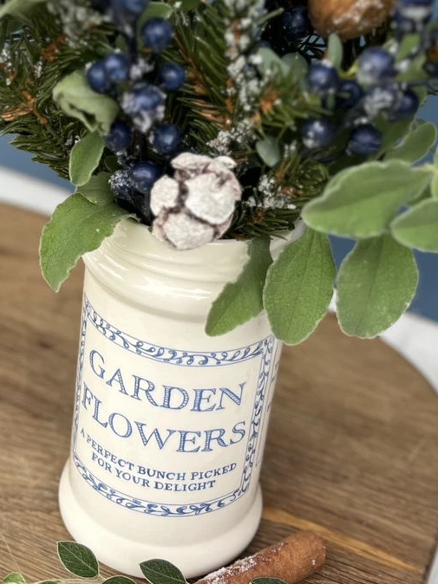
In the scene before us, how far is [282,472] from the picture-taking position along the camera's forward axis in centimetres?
70

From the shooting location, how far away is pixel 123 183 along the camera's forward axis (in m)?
0.45

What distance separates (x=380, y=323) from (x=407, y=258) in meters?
0.04

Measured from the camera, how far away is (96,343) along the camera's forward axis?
0.53m

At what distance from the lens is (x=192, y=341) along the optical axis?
0.49m

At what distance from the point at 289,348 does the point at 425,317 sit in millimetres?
350

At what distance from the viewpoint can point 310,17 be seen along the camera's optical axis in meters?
0.41

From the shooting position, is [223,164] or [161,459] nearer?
[223,164]

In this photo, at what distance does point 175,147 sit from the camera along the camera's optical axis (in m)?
0.41

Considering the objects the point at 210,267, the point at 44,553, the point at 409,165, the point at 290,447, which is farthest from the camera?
the point at 290,447

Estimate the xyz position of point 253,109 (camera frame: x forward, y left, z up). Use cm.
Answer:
(40, -2, 8)

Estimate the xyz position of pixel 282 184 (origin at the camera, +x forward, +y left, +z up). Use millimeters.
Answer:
(428, -31, 53)

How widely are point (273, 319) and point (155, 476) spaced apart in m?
0.14

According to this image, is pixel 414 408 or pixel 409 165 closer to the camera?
pixel 409 165

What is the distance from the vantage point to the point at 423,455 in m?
0.74

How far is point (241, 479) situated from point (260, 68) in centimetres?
28

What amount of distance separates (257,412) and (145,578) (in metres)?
0.13

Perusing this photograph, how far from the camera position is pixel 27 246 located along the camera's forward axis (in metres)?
0.92

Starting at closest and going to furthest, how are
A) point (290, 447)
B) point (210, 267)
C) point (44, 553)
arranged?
point (210, 267) → point (44, 553) → point (290, 447)

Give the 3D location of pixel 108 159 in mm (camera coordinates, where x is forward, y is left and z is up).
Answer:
(474, 60, 72)

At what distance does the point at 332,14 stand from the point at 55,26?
0.13 meters

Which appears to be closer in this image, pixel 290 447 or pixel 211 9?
pixel 211 9

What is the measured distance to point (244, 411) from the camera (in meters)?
0.53
